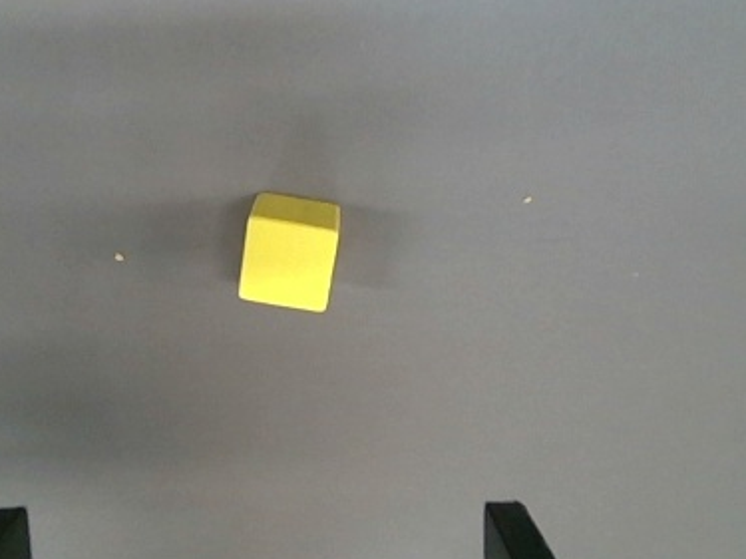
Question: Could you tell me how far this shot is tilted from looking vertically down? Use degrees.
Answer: 23

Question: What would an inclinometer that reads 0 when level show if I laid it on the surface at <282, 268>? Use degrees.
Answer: 3

